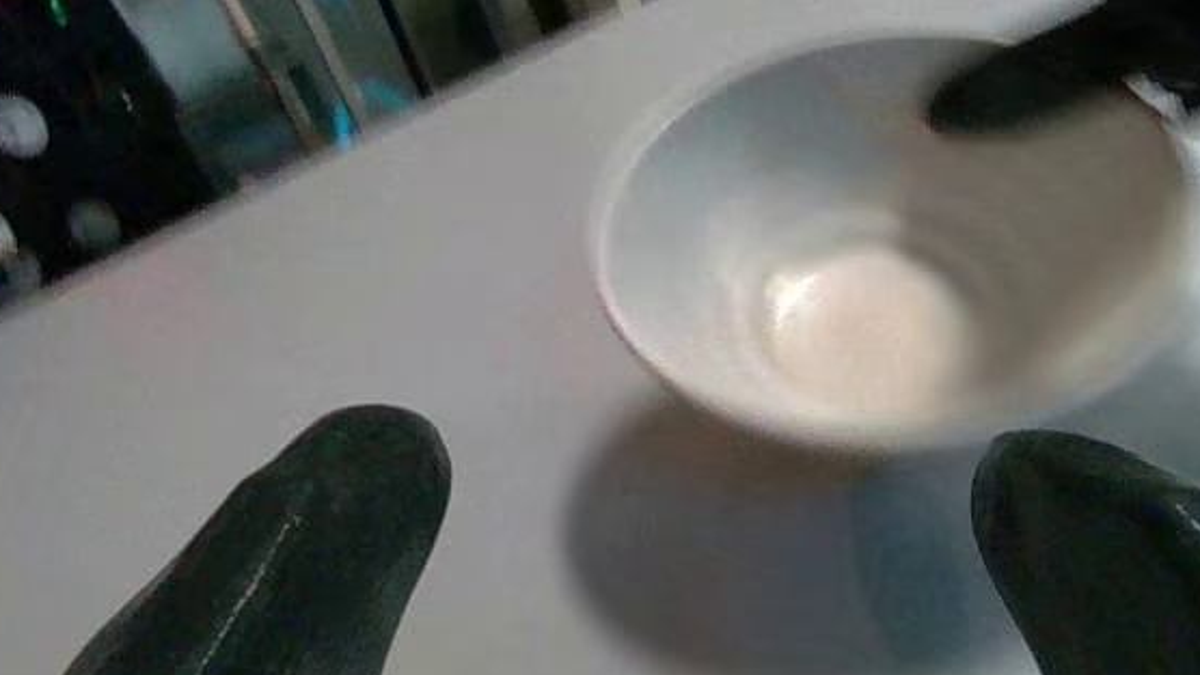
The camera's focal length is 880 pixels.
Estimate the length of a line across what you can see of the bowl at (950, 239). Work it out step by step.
Physical size ≈ 15.6 cm
Endpoints: (594, 269), (1192, 219)
Apparent size = √((1192 − 594)² + (269 − 219)²) = 600 px
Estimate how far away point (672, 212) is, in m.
0.286
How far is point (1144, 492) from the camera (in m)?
0.074
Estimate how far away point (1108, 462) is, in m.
0.082
